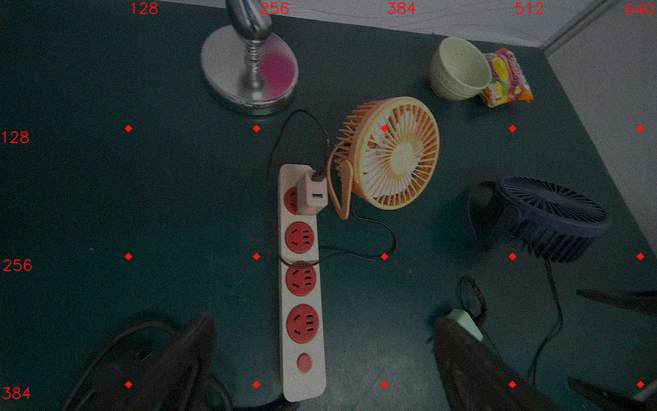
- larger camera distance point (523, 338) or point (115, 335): Point (523, 338).
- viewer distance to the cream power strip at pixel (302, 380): 9.3 in.
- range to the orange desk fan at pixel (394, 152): 10.7 in.
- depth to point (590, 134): 24.7 in.
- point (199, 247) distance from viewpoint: 10.8 in.
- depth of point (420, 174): 12.3 in.
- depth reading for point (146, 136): 11.6 in.
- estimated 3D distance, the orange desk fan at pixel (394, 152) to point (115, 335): 13.6 in.
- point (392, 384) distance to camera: 11.3 in.
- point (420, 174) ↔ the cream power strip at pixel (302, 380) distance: 10.5 in.
